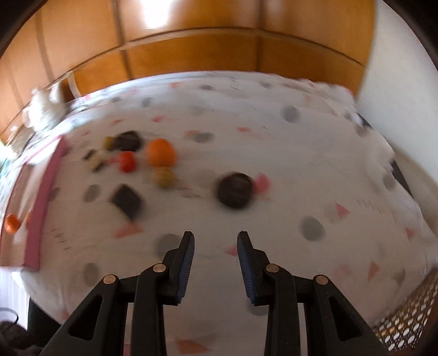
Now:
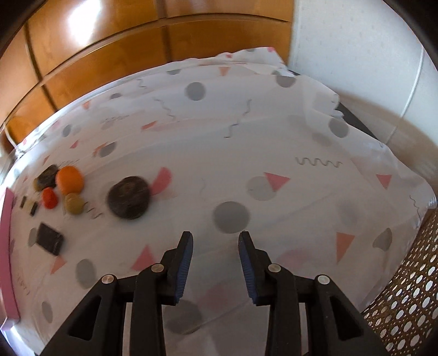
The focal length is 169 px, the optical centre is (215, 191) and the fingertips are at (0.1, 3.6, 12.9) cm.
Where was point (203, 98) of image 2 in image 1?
[296, 123]
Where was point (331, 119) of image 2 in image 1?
[385, 173]
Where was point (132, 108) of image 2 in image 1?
[226, 107]
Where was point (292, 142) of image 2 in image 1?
[355, 184]
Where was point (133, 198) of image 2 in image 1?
[246, 193]
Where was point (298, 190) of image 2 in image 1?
[354, 223]
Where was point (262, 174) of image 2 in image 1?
[333, 203]
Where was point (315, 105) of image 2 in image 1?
[376, 158]
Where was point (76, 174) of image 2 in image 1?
[173, 150]
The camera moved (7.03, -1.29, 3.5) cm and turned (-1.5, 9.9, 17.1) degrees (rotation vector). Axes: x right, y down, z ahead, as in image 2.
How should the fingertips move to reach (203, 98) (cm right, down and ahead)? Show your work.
Match in image 1: (296, 123)
Lens distortion: too large to triangulate
Estimated depth: about 22.3 cm
Right of the camera: about -1.7 cm
Down from the camera: about -13.7 cm
From the fingertips = (right, down, depth) - fingertips = (-1.7, -13.7, 22.3) - (0.1, 3.6, 12.9) = (-1.8, -17.3, 9.4) cm
Between the fingers? no
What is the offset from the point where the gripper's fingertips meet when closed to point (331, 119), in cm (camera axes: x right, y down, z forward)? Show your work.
Match in image 1: (385, 173)
Lens distortion: too large to triangulate
Estimated depth: about 17.2 cm
Right of the camera: about 15.6 cm
Down from the camera: about -9.7 cm
From the fingertips = (right, down, depth) - fingertips = (15.6, -9.7, 17.2) - (0.1, 3.6, 12.9) = (15.5, -13.3, 4.3) cm
Between the fingers? no
